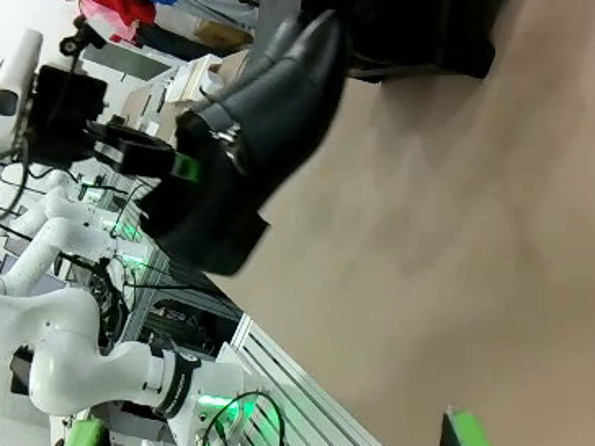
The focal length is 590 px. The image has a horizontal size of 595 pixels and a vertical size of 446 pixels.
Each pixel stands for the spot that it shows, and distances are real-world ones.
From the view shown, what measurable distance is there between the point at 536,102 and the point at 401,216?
20.3 cm

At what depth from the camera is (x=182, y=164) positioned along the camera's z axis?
20.21 inches

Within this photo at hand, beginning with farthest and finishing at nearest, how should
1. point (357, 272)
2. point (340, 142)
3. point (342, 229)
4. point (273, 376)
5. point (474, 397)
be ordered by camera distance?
point (273, 376)
point (340, 142)
point (342, 229)
point (357, 272)
point (474, 397)

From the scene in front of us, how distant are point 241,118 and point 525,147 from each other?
264 mm

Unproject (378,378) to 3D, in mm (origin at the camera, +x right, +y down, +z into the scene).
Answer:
(84, 156, 584)

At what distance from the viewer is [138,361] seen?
104.4 centimetres

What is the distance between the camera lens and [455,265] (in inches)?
21.86

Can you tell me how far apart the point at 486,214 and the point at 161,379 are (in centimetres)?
74.2

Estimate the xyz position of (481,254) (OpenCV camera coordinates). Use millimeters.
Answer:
(171, 27, 530)

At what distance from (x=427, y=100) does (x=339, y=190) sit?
17.7 centimetres

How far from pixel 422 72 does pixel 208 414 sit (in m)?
0.72

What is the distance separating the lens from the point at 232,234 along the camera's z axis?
0.52 m

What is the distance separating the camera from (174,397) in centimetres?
108.2

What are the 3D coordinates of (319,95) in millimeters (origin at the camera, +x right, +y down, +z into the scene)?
(20, -113, 517)

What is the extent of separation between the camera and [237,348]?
119.8 cm

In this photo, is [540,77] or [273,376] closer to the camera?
[540,77]

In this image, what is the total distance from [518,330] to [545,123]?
7.72 inches

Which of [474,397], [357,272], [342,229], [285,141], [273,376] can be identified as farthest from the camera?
[273,376]

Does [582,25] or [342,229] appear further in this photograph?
[342,229]

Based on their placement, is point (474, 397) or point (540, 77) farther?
point (540, 77)

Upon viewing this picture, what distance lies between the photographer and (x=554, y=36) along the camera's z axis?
1.778 ft

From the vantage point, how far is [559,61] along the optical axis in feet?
1.72

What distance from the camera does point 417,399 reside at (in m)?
0.53
